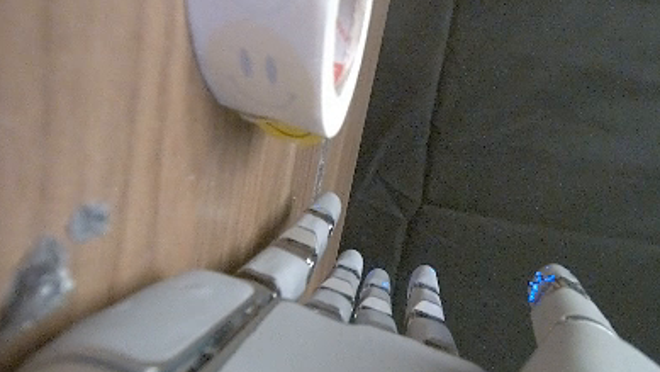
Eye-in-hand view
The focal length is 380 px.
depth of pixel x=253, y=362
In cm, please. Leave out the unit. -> 6.4
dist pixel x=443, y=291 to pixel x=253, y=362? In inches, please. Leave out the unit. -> 20.4
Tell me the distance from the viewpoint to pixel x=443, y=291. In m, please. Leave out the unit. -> 0.534
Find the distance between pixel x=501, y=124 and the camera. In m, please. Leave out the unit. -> 0.482
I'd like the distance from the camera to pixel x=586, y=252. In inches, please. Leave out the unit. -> 18.5
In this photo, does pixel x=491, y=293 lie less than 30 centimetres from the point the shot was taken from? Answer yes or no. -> no
